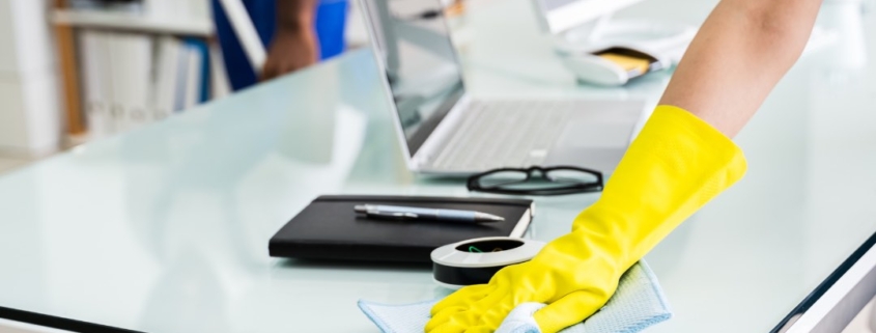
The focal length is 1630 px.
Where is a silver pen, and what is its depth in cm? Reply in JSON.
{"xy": [425, 214], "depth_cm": 150.1}
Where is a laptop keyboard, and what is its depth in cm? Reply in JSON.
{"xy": [505, 135], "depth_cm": 183.9}
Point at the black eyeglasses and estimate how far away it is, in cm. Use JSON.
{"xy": [537, 181], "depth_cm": 169.7}
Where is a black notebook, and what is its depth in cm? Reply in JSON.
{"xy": [390, 234], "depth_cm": 147.1}
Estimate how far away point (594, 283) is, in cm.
130.3
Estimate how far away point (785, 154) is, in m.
1.717
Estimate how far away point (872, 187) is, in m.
1.587
